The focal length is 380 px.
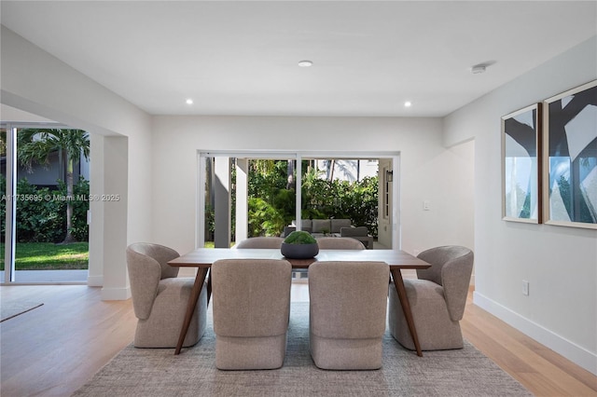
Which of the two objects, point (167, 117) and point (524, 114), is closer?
point (524, 114)

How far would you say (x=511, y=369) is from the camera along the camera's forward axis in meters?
2.59

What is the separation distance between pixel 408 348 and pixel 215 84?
2.99m

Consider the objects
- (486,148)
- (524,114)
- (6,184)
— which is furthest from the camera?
(6,184)

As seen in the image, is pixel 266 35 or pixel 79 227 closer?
pixel 266 35

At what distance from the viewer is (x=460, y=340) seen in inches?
114

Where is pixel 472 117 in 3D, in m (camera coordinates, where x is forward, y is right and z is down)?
(4.46, 2.06, -0.96)

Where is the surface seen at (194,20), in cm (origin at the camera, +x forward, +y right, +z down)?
(242, -67, -115)

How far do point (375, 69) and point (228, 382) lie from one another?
274 cm

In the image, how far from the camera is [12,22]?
2.47m

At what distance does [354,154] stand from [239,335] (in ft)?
11.5

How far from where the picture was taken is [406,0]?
7.09 feet

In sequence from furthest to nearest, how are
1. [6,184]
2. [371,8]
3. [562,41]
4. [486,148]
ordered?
1. [6,184]
2. [486,148]
3. [562,41]
4. [371,8]

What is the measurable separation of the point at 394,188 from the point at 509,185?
188 cm

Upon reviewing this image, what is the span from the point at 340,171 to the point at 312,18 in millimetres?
3207

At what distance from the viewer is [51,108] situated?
10.0 feet

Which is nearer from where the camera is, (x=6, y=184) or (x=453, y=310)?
(x=453, y=310)

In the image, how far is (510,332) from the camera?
3.39 meters

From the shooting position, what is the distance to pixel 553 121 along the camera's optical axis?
2.99m

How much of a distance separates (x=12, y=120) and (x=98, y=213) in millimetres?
1699

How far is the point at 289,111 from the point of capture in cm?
496

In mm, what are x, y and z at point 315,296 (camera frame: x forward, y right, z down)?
(2459, 113, 644)

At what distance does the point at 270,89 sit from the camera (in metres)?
3.97
